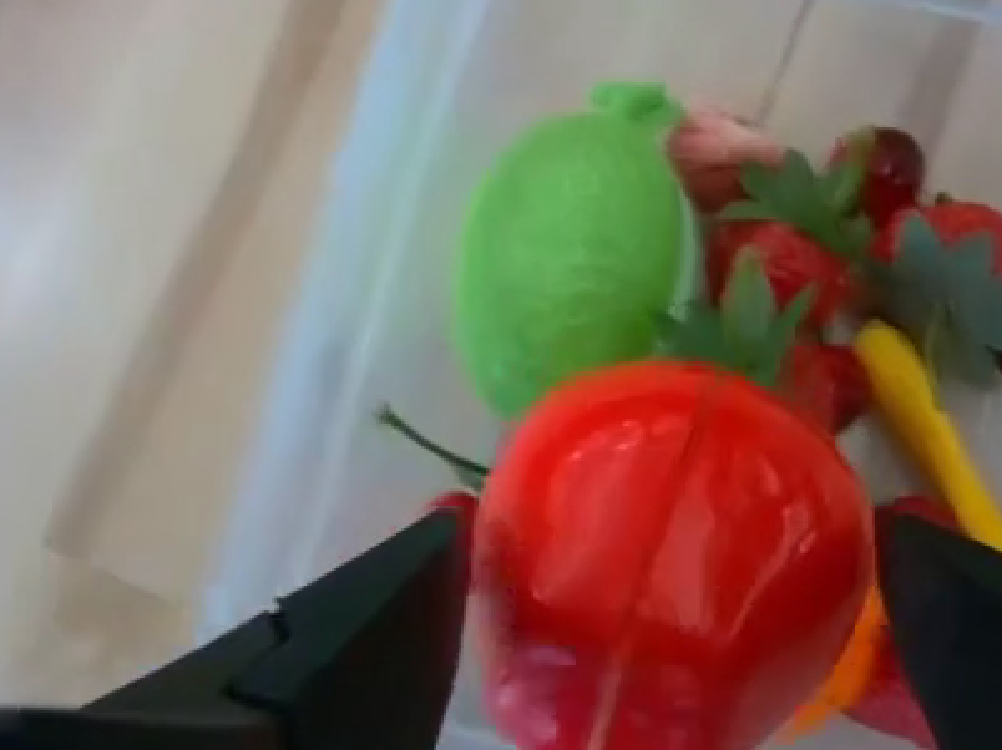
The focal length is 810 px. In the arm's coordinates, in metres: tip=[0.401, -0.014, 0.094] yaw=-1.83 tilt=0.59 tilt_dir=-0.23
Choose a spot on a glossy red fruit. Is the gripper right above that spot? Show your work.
Glossy red fruit: at (646, 487)
Where the gripper would land: (677, 548)
Offset right in the picture: about -0.005 m
Offset up in the picture: about 0.006 m
Picture right, in the arm's axes = (cos(yaw), sin(yaw)) = (cos(-1.83), sin(-1.83)) = (-0.256, -0.967)
Picture up, in the arm's axes = (-sin(yaw), cos(yaw)) = (0.967, -0.256)
Move = offset right * picture right + offset up * picture up = -0.005 * (-0.256, -0.967) + 0.006 * (0.967, -0.256) = (0.007, 0.003) m
Target = tip + move = (0.401, -0.014) + (0.007, 0.003) = (0.408, -0.011) m
Distance to move = sqrt(0.007^2 + 0.003^2) = 0.008 m
Lined up (within 0.02 m)? 0.008 < 0.02, so yes
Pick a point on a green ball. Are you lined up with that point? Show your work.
Green ball: at (574, 245)
Where the gripper would land: (677, 548)
Offset right in the picture: about -0.016 m
Offset up in the picture: about 0.059 m
Picture right, in the arm's axes = (cos(yaw), sin(yaw)) = (cos(-1.83), sin(-1.83)) = (-0.256, -0.967)
Picture up, in the arm's axes = (-sin(yaw), cos(yaw)) = (0.967, -0.256)
Move = offset right * picture right + offset up * picture up = -0.016 * (-0.256, -0.967) + 0.059 * (0.967, -0.256) = (0.061, 0.000) m
Target = tip + move = (0.401, -0.014) + (0.061, 0.000) = (0.462, -0.014) m
Distance to move = sqrt(0.061^2 + 0.000^2) = 0.061 m
Lined up (within 0.02 m)? 0.061 >= 0.02, so no
